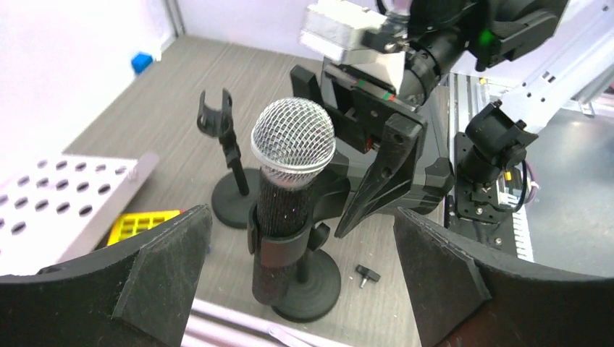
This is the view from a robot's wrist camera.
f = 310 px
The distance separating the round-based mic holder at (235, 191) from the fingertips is 389 millimetres.
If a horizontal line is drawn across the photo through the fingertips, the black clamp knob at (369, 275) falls below it.
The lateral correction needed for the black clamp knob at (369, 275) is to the right.
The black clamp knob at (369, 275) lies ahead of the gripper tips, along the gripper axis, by 97 millimetres.
